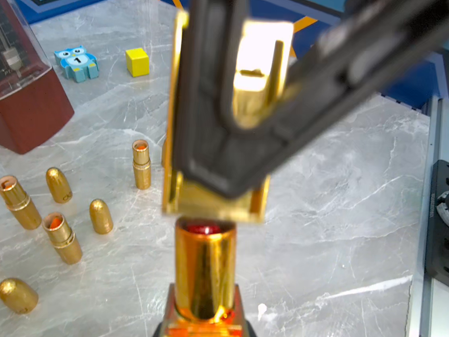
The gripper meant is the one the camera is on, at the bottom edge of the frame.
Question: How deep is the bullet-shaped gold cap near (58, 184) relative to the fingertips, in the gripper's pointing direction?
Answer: 17.9 centimeters

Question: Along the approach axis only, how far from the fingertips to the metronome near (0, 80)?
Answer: 22.9 centimeters

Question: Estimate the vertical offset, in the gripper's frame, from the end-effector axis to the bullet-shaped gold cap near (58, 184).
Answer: 3.7 centimeters down

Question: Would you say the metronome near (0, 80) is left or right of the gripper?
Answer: Left

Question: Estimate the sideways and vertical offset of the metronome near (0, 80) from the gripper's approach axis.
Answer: 21.2 centimeters to the left and 5.0 centimeters up

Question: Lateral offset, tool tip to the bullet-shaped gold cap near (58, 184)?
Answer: 14.8 centimeters to the left

